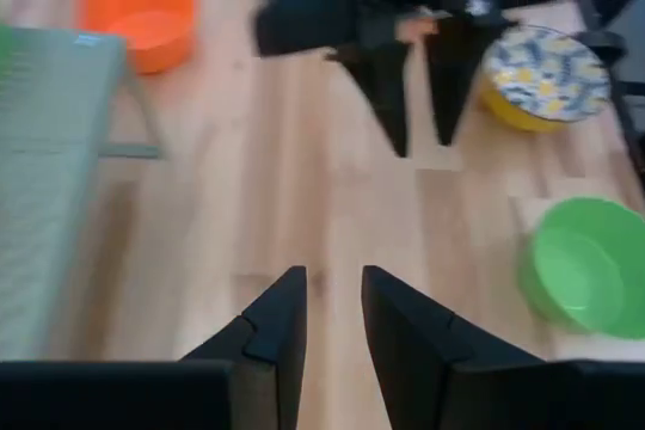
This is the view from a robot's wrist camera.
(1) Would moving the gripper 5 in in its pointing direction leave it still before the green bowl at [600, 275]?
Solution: Yes
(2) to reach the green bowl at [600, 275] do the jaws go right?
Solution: Yes
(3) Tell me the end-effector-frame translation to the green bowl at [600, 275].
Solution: Right by 10.2 in, down by 4.3 in, forward by 8.3 in
